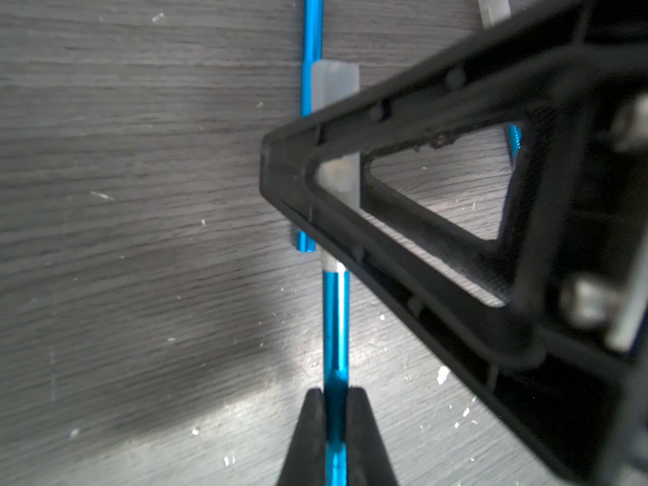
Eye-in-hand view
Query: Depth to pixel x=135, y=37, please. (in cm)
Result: Pixel x=135, y=37 sits about 9.6 cm away.
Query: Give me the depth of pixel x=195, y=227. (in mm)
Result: 107 mm or so.
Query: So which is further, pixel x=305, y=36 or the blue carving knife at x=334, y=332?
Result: Farther: pixel x=305, y=36
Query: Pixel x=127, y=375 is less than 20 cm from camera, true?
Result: yes
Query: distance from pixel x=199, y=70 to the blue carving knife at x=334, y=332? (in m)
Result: Somewhere around 0.092 m.
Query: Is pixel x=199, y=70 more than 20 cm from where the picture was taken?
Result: no
